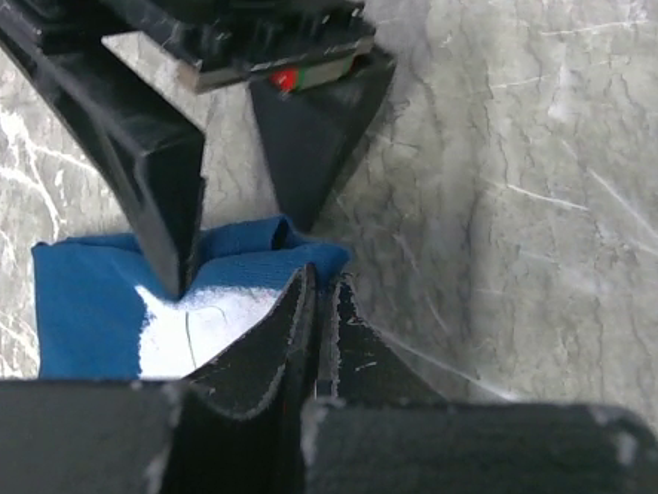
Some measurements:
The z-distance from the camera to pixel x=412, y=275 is 23.9cm.
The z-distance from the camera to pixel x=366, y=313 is 24.5cm.
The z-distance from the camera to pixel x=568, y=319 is 21.5cm.
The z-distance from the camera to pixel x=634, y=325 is 20.6cm.
